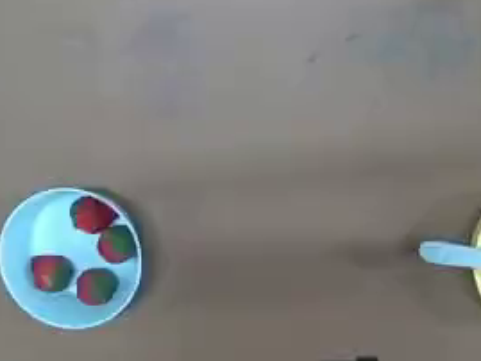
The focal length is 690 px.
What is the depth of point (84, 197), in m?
0.576
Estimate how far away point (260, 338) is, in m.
0.610
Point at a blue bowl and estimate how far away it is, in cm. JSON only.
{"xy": [36, 229], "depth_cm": 59.6}
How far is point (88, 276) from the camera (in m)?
0.585
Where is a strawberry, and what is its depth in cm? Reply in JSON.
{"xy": [92, 215], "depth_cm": 57.3}
